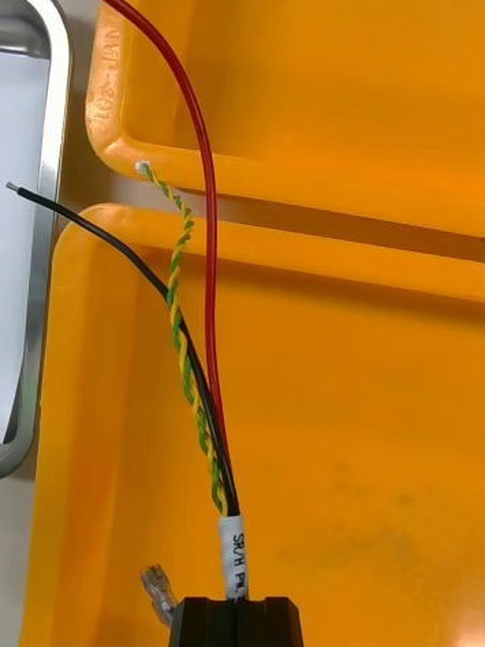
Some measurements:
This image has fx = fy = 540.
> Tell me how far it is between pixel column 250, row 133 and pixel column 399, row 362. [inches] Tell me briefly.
5.6 inches
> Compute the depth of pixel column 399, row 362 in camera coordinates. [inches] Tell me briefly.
Somewhere near 11.2 inches.
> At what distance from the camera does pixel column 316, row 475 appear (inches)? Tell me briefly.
I'd say 11.7 inches.
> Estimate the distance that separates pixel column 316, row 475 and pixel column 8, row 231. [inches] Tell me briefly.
The distance is about 8.6 inches.
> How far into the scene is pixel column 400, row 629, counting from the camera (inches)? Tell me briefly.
11.9 inches.
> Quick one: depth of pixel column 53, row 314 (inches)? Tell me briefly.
9.1 inches from the camera.
